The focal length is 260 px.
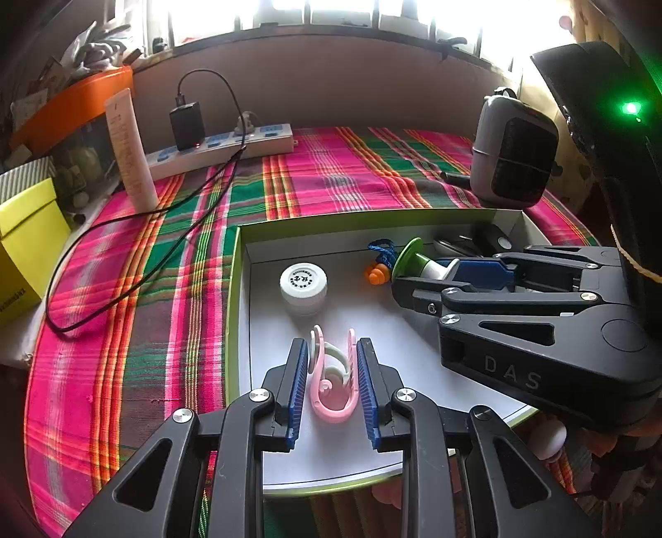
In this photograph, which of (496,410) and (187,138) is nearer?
(496,410)

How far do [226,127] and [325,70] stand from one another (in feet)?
0.744

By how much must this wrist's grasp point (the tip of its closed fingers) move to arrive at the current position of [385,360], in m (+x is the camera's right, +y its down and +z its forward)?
(0.030, 0.008, 0.001)

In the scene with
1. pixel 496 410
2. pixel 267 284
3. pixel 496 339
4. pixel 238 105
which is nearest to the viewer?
pixel 496 339

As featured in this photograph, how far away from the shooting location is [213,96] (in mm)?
360

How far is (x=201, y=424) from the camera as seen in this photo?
0.066m

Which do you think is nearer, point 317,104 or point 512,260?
point 512,260

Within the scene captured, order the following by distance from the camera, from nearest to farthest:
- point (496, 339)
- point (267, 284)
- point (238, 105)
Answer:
1. point (496, 339)
2. point (267, 284)
3. point (238, 105)

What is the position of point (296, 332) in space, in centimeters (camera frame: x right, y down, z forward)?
(-2.0, 2.9, 14.1)

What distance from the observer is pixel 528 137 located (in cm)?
17.7

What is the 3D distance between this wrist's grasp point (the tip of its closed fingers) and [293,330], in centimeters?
2.6

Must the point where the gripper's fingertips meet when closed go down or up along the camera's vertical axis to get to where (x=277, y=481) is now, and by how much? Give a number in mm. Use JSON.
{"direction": "down", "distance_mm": 58}

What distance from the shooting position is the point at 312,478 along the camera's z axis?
0.092m

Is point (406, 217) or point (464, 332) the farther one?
point (406, 217)

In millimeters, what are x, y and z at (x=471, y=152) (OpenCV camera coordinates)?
(259, -238, 377)

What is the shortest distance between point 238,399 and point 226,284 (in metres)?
0.104

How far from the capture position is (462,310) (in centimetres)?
9.0

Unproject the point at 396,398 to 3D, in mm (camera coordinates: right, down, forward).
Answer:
(21, 38, 75)

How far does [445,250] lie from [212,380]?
0.167 metres

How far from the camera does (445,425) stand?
0.066 metres

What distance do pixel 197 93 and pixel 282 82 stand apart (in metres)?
0.170

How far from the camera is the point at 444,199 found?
0.812ft

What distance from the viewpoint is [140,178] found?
0.199 metres

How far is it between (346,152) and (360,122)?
22.1cm

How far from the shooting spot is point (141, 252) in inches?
7.25

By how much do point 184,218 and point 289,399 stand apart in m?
0.216

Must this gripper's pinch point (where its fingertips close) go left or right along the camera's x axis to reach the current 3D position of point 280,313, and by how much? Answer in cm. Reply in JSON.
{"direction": "left", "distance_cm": 3.0}
